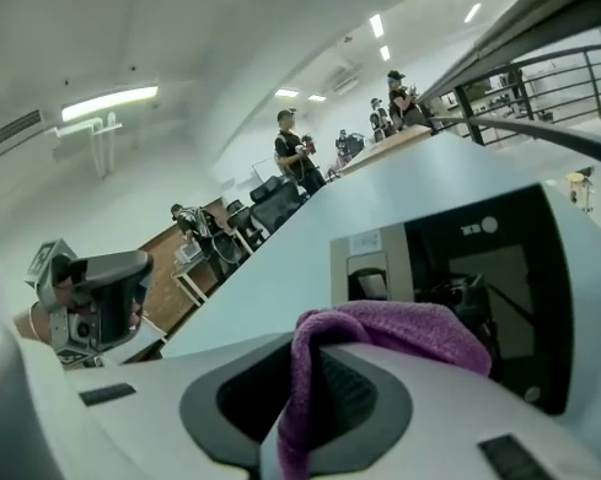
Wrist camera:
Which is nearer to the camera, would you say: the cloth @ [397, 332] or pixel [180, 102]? Closer: the cloth @ [397, 332]
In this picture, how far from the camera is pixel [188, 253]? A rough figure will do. It's roughly 2.6 m from the lens.
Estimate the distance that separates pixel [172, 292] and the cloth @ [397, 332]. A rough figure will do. I'd say 3.6 m.
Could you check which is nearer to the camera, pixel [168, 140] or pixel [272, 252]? pixel [272, 252]
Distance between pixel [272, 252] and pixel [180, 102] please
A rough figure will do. Roughly 4.1 m in a straight line.
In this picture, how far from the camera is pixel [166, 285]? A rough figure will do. It's roughly 2.7 m from the lens.
